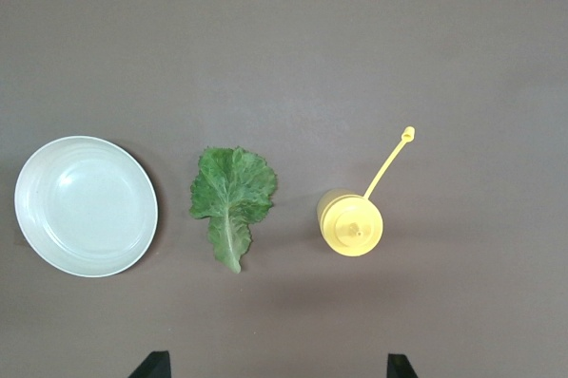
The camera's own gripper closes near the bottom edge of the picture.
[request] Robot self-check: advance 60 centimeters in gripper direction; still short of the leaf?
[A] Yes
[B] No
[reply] B
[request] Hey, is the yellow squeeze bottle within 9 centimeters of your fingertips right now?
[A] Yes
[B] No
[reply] B
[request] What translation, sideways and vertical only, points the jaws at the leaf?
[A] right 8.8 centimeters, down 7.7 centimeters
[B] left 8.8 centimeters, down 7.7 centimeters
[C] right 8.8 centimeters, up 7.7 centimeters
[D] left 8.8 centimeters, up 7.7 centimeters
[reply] D
